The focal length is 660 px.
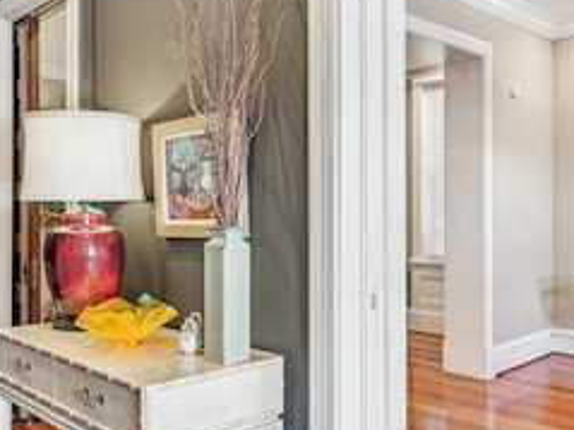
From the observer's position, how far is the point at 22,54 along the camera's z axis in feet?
12.9

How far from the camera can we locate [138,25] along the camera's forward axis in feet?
8.89

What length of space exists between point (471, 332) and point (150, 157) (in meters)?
3.04

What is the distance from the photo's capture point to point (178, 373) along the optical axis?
180 centimetres

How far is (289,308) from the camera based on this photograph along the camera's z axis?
204cm

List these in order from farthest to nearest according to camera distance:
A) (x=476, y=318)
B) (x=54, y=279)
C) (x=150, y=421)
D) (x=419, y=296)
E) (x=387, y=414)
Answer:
1. (x=419, y=296)
2. (x=476, y=318)
3. (x=54, y=279)
4. (x=387, y=414)
5. (x=150, y=421)

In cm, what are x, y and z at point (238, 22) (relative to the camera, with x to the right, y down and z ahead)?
(-16, -65, 220)

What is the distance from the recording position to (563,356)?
17.6 ft

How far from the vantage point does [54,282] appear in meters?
2.40

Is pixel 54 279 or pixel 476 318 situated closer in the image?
pixel 54 279

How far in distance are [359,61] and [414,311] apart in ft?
16.1

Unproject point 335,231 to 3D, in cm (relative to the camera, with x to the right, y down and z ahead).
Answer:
(13, 5, 186)

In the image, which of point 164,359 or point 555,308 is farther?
point 555,308

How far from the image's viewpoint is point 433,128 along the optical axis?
642cm

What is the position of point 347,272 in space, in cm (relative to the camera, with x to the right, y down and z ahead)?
(17, 16, 189)

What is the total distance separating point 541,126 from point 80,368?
449 cm

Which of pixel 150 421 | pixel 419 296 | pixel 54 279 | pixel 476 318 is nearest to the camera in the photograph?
pixel 150 421

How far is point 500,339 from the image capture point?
489 cm

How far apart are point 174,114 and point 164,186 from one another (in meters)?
0.28

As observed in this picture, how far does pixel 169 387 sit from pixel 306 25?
3.64ft

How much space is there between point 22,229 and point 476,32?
3292 millimetres

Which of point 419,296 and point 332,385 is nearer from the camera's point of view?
point 332,385

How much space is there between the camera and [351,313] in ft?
6.23
